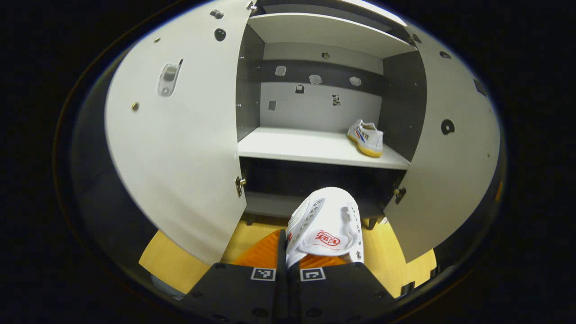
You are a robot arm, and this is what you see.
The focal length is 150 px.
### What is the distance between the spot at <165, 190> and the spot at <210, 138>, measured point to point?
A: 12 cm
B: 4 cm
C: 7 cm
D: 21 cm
A

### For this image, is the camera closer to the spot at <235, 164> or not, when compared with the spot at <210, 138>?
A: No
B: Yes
A

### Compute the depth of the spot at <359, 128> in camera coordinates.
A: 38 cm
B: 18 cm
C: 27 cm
A

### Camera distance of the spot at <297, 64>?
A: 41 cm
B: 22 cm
A

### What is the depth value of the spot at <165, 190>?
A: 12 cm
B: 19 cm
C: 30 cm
A

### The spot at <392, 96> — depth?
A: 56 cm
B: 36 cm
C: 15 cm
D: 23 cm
B

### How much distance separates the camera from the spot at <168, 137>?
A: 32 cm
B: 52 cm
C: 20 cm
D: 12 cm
D

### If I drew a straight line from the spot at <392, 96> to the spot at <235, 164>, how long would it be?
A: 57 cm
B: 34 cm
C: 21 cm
A

